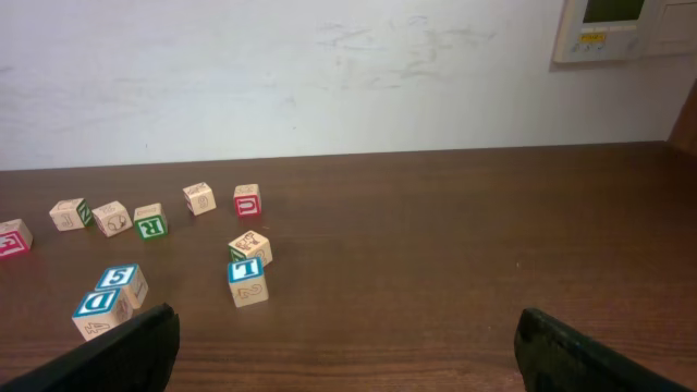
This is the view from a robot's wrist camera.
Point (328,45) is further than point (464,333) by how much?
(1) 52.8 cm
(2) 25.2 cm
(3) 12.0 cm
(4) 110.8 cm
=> (2) 25.2 cm
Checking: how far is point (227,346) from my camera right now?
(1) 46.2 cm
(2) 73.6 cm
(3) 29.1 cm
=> (3) 29.1 cm
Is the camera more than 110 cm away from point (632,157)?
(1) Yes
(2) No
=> (2) No
